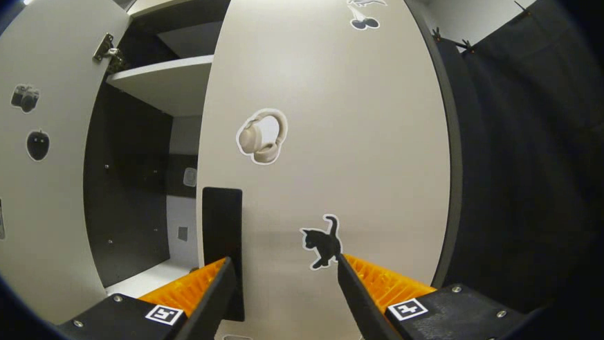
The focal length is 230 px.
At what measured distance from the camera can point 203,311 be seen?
0.079 metres

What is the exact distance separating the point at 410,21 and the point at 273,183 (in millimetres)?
304

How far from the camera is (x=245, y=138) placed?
0.651ft

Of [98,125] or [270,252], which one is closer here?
[270,252]

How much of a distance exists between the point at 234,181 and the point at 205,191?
3.5 cm

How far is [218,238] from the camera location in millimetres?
162

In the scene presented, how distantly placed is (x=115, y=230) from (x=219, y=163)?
329 millimetres

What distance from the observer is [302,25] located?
0.208 m

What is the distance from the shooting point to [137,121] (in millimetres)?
356

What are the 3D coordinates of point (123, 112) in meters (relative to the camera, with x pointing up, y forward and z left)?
(0.120, 0.307, 0.342)

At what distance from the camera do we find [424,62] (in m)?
0.204

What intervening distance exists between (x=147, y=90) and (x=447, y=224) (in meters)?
0.519

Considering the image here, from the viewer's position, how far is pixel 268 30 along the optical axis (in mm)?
207

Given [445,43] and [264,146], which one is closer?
[264,146]

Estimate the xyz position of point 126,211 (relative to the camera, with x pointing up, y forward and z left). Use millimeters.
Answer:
(-106, 334, 351)

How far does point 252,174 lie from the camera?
0.196 m

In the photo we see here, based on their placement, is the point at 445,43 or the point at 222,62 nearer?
the point at 222,62

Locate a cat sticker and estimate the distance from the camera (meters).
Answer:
[322,242], 0.193 meters
